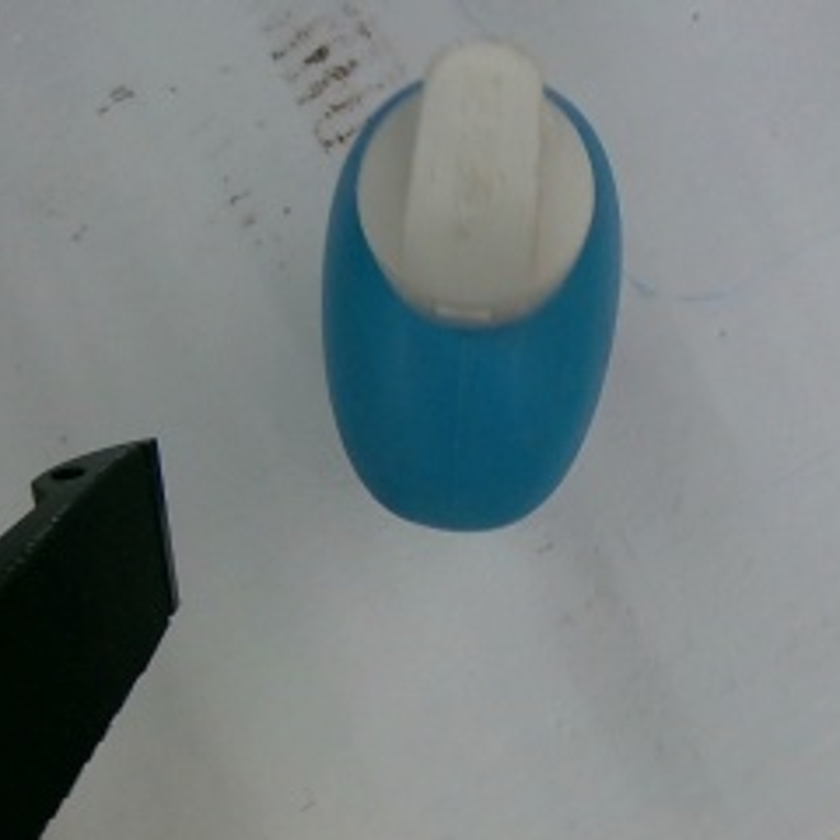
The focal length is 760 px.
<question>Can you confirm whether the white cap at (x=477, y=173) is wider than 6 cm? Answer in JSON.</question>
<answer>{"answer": false}</answer>
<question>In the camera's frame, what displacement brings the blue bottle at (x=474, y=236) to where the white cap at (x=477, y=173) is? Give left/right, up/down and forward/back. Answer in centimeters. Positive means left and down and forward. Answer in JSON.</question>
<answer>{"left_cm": 0.0, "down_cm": -0.7, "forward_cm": -0.3}</answer>
